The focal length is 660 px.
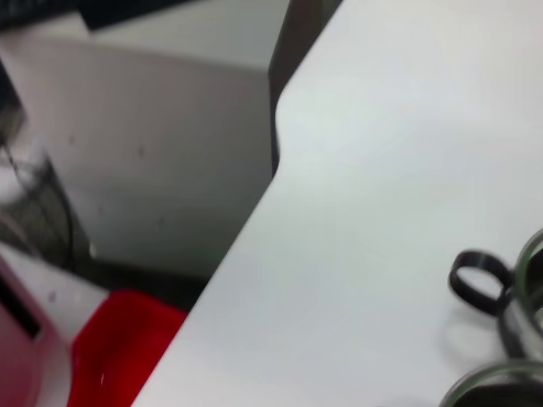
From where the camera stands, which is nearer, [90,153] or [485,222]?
[485,222]

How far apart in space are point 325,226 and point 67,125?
63.7 centimetres

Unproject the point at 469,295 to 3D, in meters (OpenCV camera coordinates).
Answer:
(0.090, 0.042, 0.300)

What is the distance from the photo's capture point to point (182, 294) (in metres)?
1.203

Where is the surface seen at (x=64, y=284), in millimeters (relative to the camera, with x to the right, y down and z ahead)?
(-310, 122, 1014)

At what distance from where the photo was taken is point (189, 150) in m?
0.857

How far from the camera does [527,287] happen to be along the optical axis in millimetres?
287

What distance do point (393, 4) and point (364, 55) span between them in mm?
51

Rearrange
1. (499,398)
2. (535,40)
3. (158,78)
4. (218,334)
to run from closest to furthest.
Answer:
(499,398) < (218,334) < (535,40) < (158,78)

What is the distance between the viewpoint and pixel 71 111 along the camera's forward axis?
865 millimetres

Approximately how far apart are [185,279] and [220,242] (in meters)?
0.206

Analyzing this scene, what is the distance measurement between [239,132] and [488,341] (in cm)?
54.3

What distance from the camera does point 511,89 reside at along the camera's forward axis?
0.385 m

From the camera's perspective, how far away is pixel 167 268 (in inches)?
45.43

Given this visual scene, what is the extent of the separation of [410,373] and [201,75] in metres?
0.519

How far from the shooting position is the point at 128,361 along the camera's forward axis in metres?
0.880

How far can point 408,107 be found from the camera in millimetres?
383

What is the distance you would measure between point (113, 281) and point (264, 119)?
0.588 metres

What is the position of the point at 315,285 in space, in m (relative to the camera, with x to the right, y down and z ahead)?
(0.021, 0.039, 0.318)

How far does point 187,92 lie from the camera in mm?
770

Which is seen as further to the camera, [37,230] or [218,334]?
[37,230]

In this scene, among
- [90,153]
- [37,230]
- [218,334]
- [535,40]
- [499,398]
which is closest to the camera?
[499,398]

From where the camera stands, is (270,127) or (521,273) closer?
(521,273)
